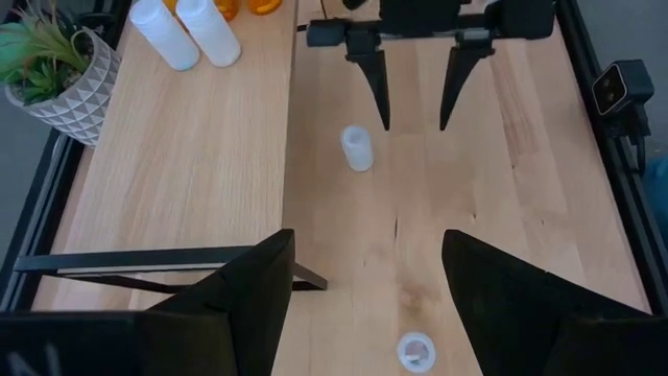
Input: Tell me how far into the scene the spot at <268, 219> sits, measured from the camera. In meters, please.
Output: 0.255 m
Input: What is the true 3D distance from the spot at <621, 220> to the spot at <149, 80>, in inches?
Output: 20.1 in
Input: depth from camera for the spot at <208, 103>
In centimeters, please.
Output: 31.3 cm
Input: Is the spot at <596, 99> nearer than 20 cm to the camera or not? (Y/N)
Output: N
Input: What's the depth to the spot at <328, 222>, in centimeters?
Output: 40.4 cm
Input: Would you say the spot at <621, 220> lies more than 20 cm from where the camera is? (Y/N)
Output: Y
